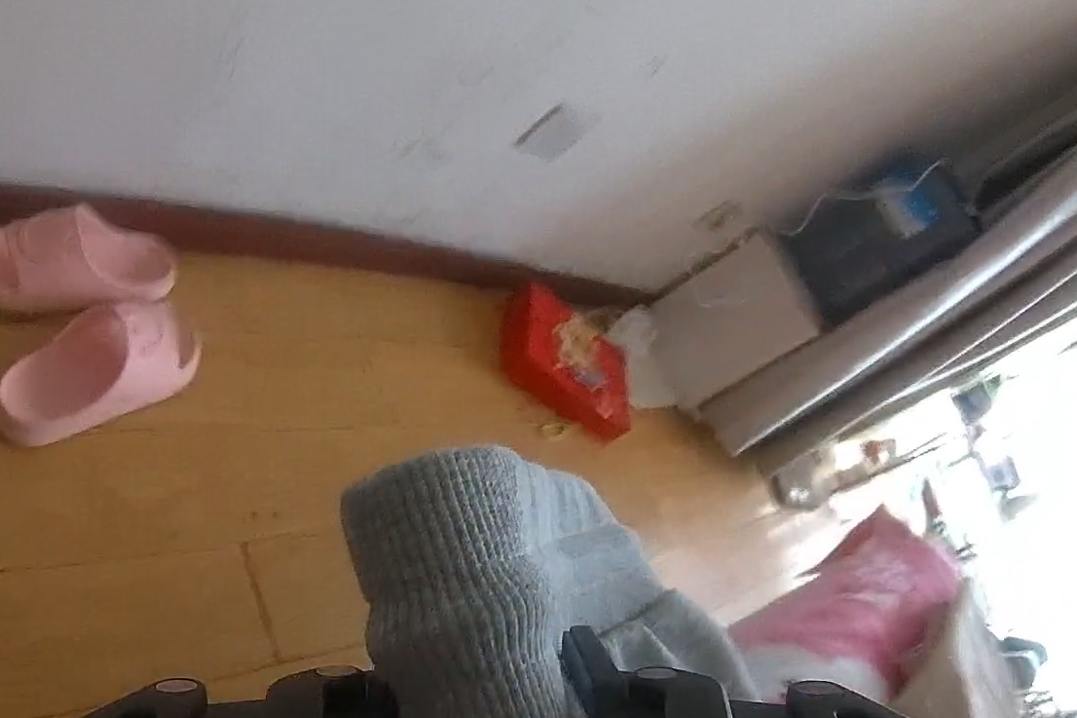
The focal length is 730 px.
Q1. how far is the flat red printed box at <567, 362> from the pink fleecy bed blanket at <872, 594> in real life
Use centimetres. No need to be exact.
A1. It comes to 71 cm.

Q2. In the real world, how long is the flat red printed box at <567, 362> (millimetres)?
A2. About 273 mm, I think.

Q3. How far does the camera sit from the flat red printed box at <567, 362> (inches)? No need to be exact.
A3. That's 45 in.

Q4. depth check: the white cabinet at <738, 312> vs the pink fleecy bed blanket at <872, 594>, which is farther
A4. That would be the white cabinet.

